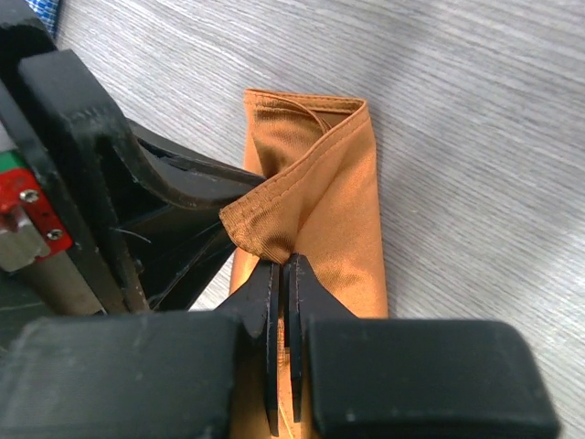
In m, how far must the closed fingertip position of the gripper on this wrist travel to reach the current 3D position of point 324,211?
0.029

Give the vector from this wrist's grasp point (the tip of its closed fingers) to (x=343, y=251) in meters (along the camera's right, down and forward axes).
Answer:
(0.026, -0.003, 0.018)

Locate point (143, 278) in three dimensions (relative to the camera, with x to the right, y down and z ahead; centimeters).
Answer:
(-5.1, 2.0, 12.1)

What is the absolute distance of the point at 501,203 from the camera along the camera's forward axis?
15.1 centimetres

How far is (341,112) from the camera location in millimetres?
174

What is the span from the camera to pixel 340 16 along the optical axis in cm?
17.1

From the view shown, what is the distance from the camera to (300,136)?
0.178 meters

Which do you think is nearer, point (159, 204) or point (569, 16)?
point (159, 204)

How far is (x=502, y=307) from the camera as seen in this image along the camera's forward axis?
156mm

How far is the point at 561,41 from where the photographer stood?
0.134 meters

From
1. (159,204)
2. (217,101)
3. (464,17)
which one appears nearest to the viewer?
(159,204)

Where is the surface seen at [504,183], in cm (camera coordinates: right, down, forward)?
(8.8, -1.5, 14.9)

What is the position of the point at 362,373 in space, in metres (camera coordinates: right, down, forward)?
(0.006, 0.014, 0.031)

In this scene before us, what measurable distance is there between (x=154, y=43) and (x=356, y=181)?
166mm

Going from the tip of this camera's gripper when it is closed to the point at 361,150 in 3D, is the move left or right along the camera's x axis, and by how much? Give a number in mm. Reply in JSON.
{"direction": "right", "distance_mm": 34}

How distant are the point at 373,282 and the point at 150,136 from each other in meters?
0.116

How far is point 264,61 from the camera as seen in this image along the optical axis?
194 mm

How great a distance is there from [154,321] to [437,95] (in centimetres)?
15.8

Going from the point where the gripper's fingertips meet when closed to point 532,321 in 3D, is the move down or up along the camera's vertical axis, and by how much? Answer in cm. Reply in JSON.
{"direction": "down", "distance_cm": 2.6}

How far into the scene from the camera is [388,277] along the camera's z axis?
0.586 feet

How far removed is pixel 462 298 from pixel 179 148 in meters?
0.138

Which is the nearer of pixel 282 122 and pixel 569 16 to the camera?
pixel 569 16

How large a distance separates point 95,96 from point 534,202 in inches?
6.21

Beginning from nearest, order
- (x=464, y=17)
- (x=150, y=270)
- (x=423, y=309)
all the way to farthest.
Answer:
(x=150, y=270) < (x=464, y=17) < (x=423, y=309)

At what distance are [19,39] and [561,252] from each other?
0.186m

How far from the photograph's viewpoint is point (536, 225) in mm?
146
